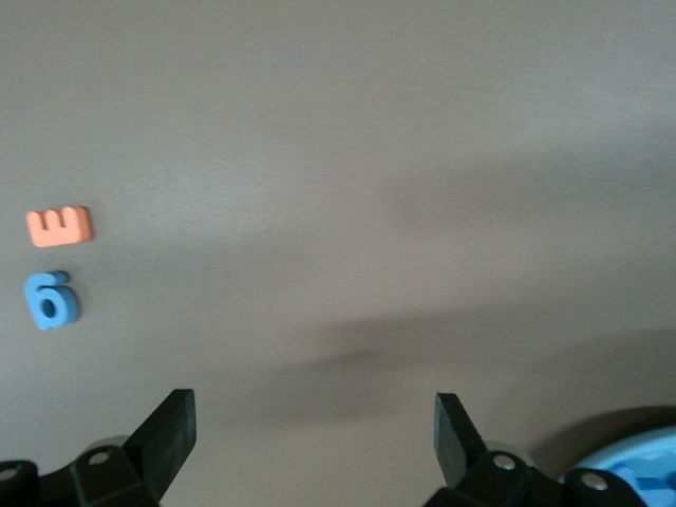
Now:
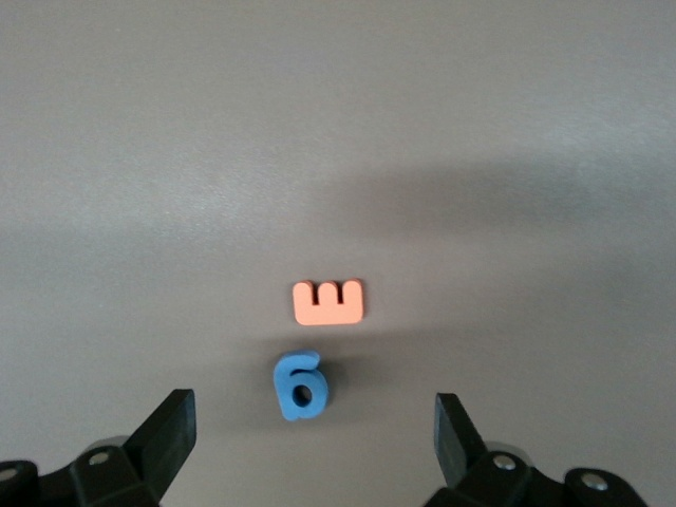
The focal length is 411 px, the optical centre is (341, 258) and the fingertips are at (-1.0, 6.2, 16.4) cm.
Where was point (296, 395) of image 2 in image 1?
[44, 307]
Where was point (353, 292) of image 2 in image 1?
[70, 217]
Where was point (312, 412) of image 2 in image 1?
[58, 322]
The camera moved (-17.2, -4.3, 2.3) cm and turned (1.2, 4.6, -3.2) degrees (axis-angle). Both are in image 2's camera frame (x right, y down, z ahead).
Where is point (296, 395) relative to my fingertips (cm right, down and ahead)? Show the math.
Same point in image 1: (44, 307)
Lens distortion: small
With the camera's turn undone = (44, 307) rotated by (-1.2, -4.6, 3.2) degrees = (-13, 300)
Shift in x = -13 - 296 = -309 px
Pixels from centre = -13 - 341 = -354 px
Depth = (focal length * move right - pixels from centre * move ahead) / shift = (411 * (-17.2) - (-354) * 2.3) / (-309) = (-7069.2 - (-814.2)) / (-309) = -6255 / (-309) = 20.2 cm
Right of the camera = (x - centre x) * depth / focal length = (296 - 341) * 20.2 / 411 = -2.2 cm
Down from the camera = (y - centre y) * depth / focal length = (395 - 258) * 20.2 / 411 = 6.7 cm
Offset = (right, down, depth) - fingertips = (-2.2, 6.7, 20.2) - (-1.0, 6.2, 16.4) = (-1.2, 0.5, 3.8) cm
If I closed now, would that point be between the fingertips? no
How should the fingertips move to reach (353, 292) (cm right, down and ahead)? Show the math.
Same point in image 1: (70, 217)
Lens distortion: small
With the camera's turn undone = (70, 217) rotated by (-1.2, -4.6, 3.2) degrees = (23, 207)
Shift in x = 23 - 353 = -330 px
Pixels from centre = 23 - 341 = -318 px
Depth = (focal length * move right - pixels from centre * move ahead) / shift = (411 * (-17.2) - (-318) * 2.3) / (-330) = (-7069.2 - (-731.4)) / (-330) = -6337.8 / (-330) = 19.2 cm
Right of the camera = (x - centre x) * depth / focal length = (353 - 341) * 19.2 / 411 = 0.6 cm
Down from the camera = (y - centre y) * depth / focal length = (292 - 258) * 19.2 / 411 = 1.6 cm
Offset = (right, down, depth) - fingertips = (0.6, 1.6, 19.2) - (-1.0, 6.2, 16.4) = (1.6, -4.6, 2.8) cm
If I closed now, would that point be between the fingertips? no
